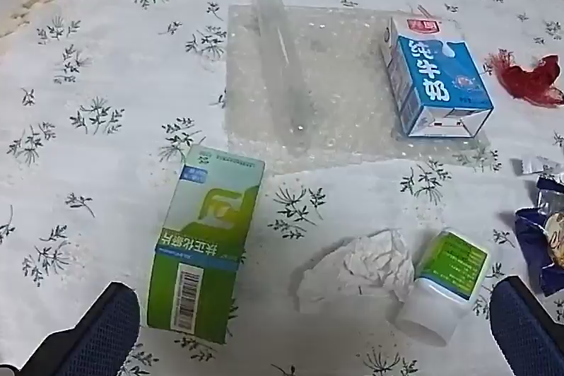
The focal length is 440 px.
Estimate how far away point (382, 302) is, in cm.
27.6
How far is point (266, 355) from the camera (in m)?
0.248
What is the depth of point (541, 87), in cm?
40.1
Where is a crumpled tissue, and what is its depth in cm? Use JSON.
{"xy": [359, 263], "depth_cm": 27.4}
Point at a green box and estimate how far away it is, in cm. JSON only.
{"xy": [203, 246], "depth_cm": 23.2}
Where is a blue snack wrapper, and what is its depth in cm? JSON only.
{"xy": [554, 246], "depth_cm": 28.4}
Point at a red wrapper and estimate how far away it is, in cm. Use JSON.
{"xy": [526, 79], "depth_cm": 40.0}
